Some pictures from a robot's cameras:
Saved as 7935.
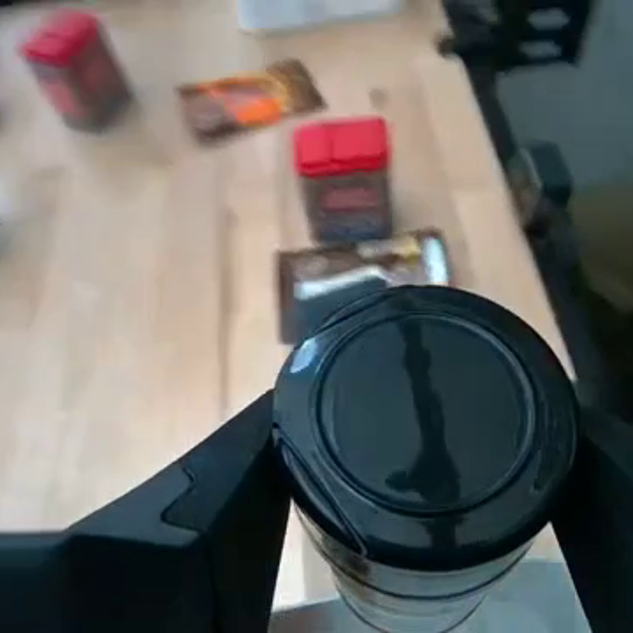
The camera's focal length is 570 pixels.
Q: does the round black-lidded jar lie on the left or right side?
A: right
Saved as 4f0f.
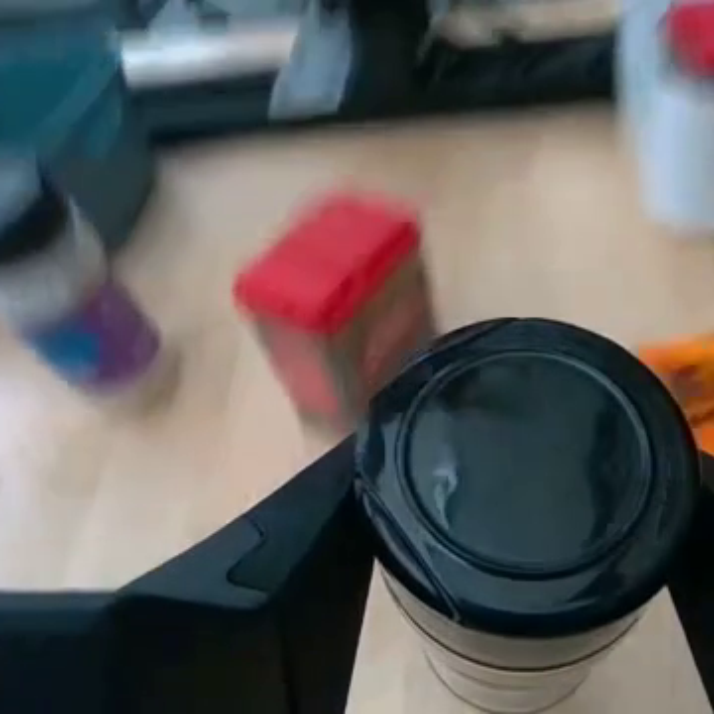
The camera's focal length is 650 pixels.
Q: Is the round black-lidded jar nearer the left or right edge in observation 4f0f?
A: right
